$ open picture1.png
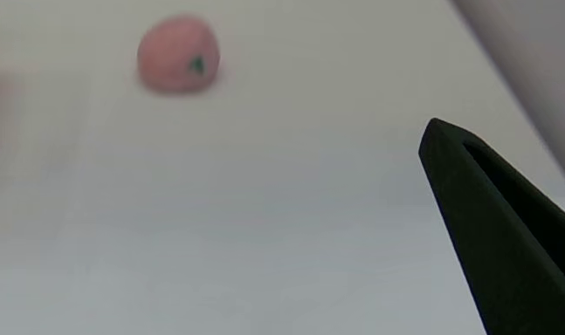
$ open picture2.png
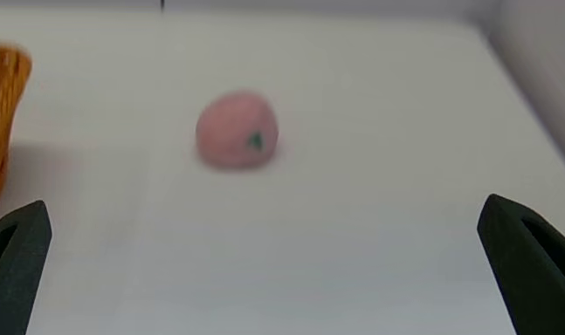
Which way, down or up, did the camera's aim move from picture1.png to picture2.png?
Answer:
up
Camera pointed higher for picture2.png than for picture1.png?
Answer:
yes
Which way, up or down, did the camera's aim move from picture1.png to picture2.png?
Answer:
up
